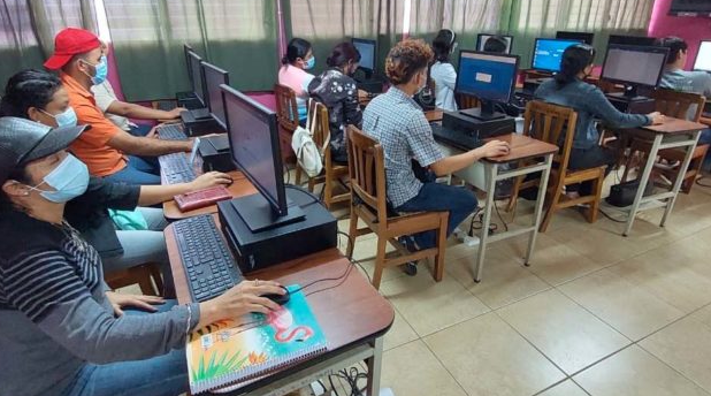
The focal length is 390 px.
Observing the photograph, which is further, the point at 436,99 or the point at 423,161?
the point at 436,99

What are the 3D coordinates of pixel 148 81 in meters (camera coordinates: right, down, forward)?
(-1.75, -0.98, 3.21)

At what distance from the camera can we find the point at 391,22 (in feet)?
13.6

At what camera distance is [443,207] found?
2.10m

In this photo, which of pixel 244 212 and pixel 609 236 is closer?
pixel 244 212

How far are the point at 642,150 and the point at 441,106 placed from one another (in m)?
1.57

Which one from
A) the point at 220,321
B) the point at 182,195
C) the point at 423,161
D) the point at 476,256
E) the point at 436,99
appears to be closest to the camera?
the point at 220,321

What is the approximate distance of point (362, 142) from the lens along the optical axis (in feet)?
6.03

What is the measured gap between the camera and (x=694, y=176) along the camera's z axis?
3.50 metres

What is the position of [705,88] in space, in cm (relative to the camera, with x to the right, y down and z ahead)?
(265, -84, 324)

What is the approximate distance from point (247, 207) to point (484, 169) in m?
1.38

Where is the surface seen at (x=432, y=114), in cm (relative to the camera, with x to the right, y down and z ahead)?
(56, -62, 299)

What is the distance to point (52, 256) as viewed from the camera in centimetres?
76

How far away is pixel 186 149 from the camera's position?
6.65 feet

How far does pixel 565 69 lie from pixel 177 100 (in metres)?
2.86

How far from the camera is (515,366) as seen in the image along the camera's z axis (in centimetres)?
179

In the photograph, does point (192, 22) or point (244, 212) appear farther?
point (192, 22)

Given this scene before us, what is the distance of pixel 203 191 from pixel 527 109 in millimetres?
2118

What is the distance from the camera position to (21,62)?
8.95 ft

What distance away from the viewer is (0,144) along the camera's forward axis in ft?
2.36

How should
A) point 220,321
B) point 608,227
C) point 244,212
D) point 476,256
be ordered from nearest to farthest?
point 220,321, point 244,212, point 476,256, point 608,227

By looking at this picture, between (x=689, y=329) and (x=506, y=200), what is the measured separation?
57.2 inches

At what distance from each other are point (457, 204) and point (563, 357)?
840mm
